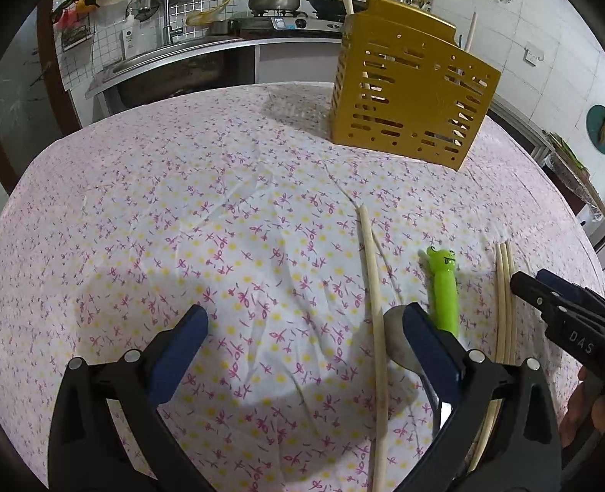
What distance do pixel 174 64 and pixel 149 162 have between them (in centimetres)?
72.3

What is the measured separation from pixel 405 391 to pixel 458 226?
0.137 m

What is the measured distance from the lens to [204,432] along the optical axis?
0.264 ft

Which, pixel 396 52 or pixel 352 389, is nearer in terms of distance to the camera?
pixel 352 389

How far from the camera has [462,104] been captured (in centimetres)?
15.7

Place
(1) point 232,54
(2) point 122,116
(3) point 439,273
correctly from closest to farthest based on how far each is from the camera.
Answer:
(3) point 439,273
(2) point 122,116
(1) point 232,54

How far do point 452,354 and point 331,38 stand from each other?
121.4cm

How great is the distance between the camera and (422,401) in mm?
96

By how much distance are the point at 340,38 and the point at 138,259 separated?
1229 millimetres

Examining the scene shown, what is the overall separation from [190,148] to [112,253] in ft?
0.388

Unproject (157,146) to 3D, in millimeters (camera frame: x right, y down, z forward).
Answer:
(-145, -98, 189)

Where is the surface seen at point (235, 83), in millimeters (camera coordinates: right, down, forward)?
(-279, -666, 783)

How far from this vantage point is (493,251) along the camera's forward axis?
0.157m

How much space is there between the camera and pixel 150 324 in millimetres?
106

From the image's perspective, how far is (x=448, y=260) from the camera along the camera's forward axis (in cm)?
13.1

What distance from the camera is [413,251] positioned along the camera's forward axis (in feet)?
0.489

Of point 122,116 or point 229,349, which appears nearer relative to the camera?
point 229,349

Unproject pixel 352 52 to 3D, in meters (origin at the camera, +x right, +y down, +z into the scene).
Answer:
(0.039, -0.153, 0.138)

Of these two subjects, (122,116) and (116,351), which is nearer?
(116,351)

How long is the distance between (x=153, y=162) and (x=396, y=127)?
229mm

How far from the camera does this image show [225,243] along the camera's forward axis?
0.456ft

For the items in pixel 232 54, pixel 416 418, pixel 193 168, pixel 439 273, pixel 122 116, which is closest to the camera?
pixel 416 418

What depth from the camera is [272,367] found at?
10.4 cm
